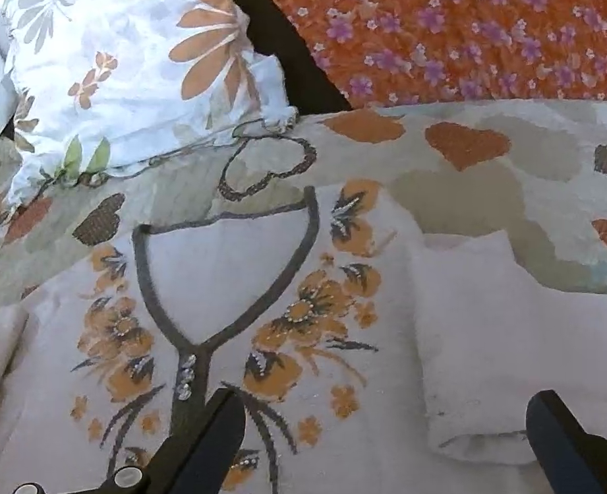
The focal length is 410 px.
Which is the more distant of the surface at (494, 126) and the surface at (581, 231)?
Answer: surface at (494, 126)
the depth at the surface at (45, 377) in millimeters? Number only.
Answer: 259
From this vantage point, how far off is the surface at (486, 92) in millimeters? Number only.
Answer: 477
